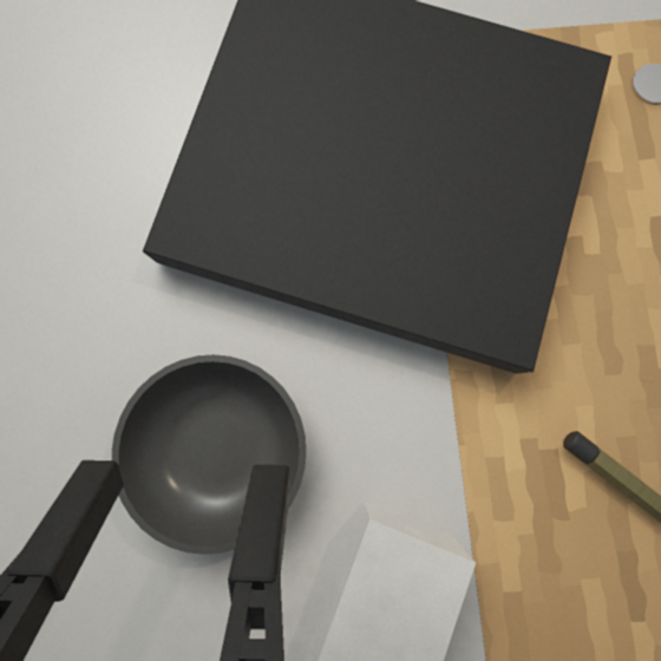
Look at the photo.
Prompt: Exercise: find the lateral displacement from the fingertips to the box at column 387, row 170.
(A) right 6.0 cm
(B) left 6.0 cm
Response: (A)

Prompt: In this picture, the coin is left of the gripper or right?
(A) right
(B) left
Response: (A)

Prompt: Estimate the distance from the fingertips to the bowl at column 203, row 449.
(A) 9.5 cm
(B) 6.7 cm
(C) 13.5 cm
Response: (A)

